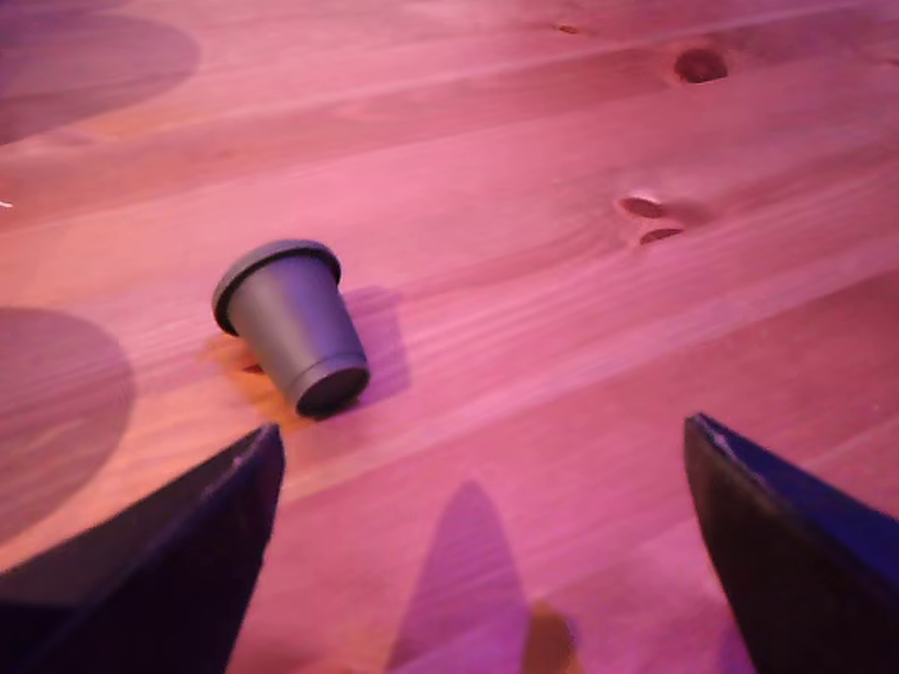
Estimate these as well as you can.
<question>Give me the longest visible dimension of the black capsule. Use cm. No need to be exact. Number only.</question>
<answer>5</answer>
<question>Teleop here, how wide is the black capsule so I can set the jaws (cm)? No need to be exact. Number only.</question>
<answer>3</answer>
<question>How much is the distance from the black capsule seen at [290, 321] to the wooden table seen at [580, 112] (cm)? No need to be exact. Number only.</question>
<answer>20</answer>
